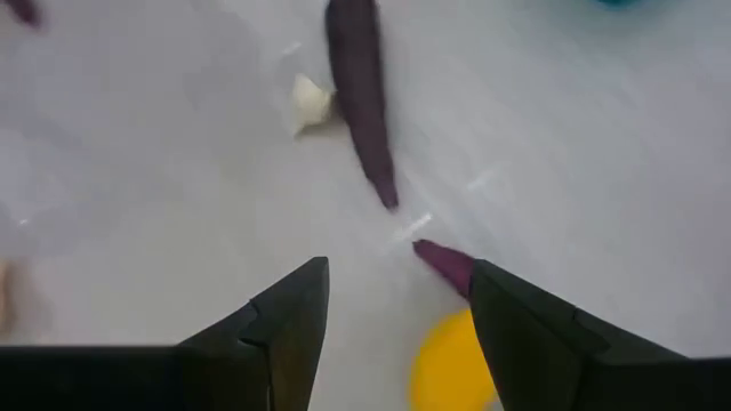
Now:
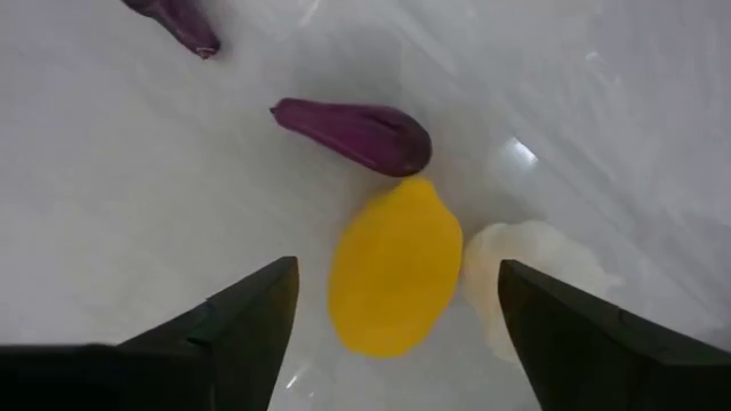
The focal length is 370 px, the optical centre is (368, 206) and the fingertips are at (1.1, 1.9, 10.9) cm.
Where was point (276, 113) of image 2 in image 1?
[416, 244]
